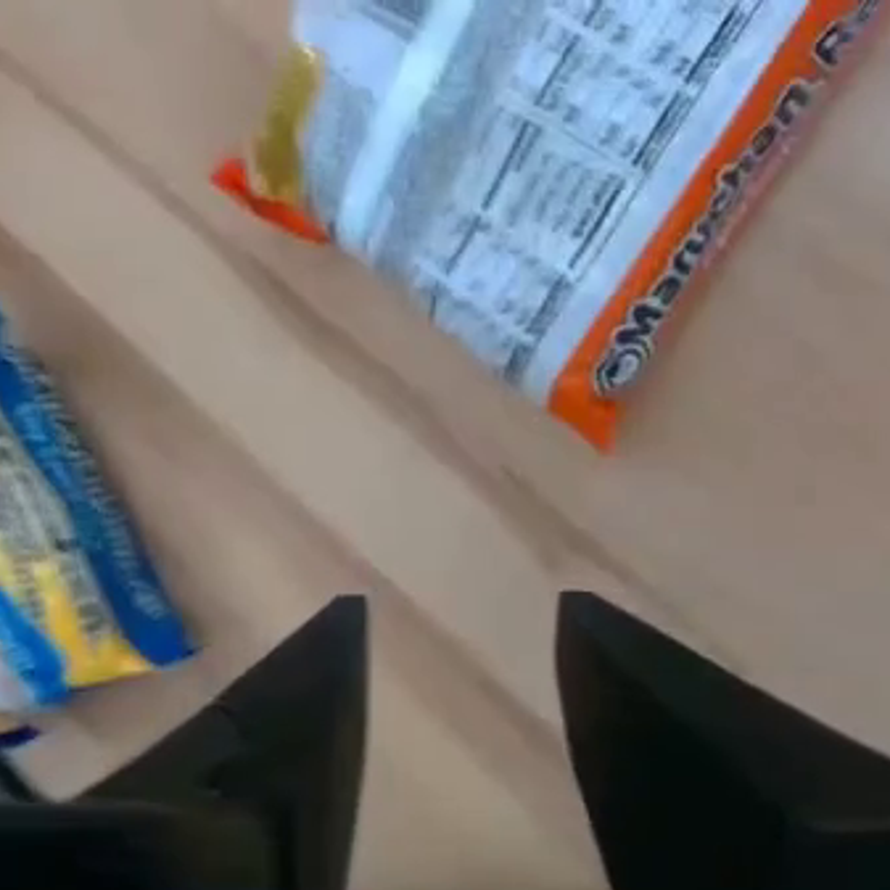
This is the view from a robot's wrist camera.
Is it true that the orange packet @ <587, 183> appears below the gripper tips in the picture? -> no
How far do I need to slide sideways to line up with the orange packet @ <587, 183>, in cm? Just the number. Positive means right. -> 2.9
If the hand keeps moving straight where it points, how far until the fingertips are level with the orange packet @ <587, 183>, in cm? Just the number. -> 7.2
